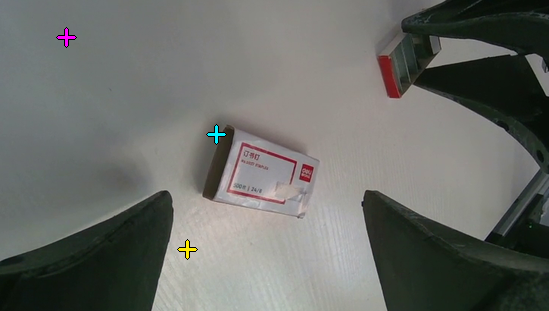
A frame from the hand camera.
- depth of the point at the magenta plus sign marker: 12 cm
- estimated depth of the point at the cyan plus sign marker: 17 cm
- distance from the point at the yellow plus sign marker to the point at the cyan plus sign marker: 6 cm
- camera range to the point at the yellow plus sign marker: 17 cm
